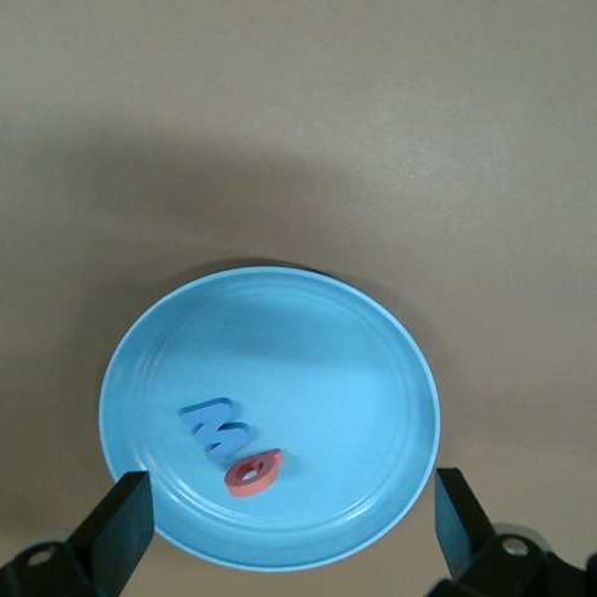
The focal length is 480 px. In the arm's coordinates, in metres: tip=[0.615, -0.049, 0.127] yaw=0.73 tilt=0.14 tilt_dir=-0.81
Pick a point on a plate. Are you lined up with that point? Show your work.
Plate: pixel (336, 361)
Going straight down, the gripper lands at: (304, 347)
Offset right in the image ≈ 0.018 m
Offset up in the image ≈ -0.010 m
Image right, in the arm's axes = (cos(yaw), sin(yaw)) = (cos(0.73), sin(0.73)) = (0.745, 0.667)
Image up, in the arm's axes = (-sin(yaw), cos(yaw)) = (-0.667, 0.745)
Move = offset right × image right + offset up × image up = 0.018 × (0.745, 0.667) + (-0.010) × (-0.667, 0.745) = (0.020, 0.005) m
Goal = tip + move = (0.615, -0.049) + (0.020, 0.005) = (0.635, -0.044) m
Distance to move = √(0.020² + 0.005²) = 0.021 m
Lined up (within 0.02 m)? 0.021 ≥ 0.02, so no
